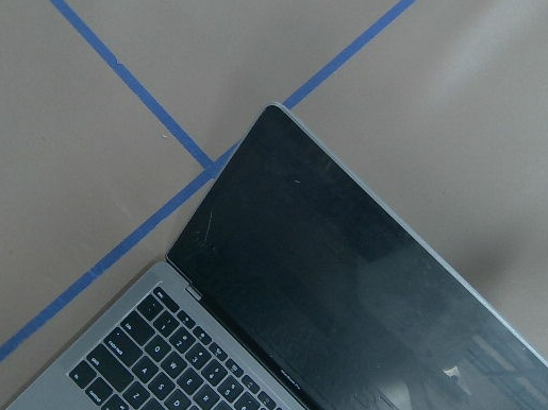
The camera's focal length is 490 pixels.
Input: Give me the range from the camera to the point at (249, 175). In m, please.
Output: approx. 0.316 m
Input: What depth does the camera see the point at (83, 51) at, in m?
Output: approx. 0.453 m
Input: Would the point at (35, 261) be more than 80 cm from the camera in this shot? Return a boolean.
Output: false
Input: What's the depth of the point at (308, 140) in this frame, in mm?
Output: approx. 276 mm
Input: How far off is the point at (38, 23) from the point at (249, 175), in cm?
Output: approx. 28.6 cm
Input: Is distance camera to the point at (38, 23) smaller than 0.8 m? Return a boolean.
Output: true
